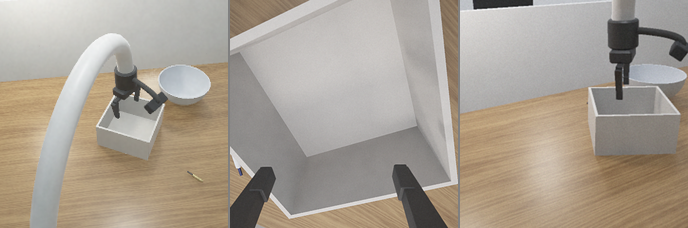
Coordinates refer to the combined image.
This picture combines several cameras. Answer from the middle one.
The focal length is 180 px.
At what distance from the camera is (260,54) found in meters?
0.18

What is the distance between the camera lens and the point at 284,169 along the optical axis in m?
0.19

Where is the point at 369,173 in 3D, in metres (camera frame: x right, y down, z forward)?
(0.027, 0.061, 0.186)

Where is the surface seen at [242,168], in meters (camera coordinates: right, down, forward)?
(-0.154, 0.082, 0.266)

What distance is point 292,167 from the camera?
20.6 cm

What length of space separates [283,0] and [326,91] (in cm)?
9.3

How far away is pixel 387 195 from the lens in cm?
16.0

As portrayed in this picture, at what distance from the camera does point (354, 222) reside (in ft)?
1.09

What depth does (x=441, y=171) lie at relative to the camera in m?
0.16

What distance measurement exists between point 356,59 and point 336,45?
24mm

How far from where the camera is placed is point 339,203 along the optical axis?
0.17 m

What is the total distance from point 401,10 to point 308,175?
0.19 m

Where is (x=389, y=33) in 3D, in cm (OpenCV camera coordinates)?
(4.3, -7.6, 16.9)

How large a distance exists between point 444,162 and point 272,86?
18.4cm

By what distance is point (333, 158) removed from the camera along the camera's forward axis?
8.89 inches

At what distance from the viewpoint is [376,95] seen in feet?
0.66
